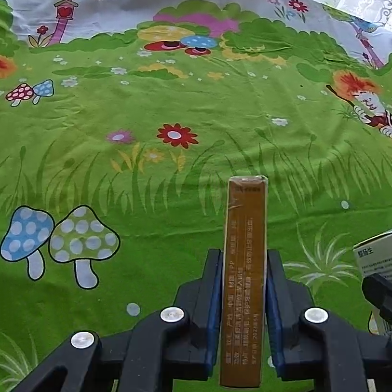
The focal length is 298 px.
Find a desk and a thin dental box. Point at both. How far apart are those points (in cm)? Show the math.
Desk: at (198, 97), depth ≈ 34.0 cm
Thin dental box: at (244, 280), depth ≈ 9.8 cm
Offset across the image ≈ 14.1 cm
Depth offset = 34.0 - 9.8 = 24.2 cm
Total distance = sqrt(offset across the image^2 + depth offset^2) = sqrt(14.1^2 + 24.2^2) = 28.0 cm
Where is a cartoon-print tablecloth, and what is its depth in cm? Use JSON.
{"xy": [150, 184], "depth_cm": 25.5}
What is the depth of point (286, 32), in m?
0.494
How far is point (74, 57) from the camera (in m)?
0.326
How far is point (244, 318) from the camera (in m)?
0.093
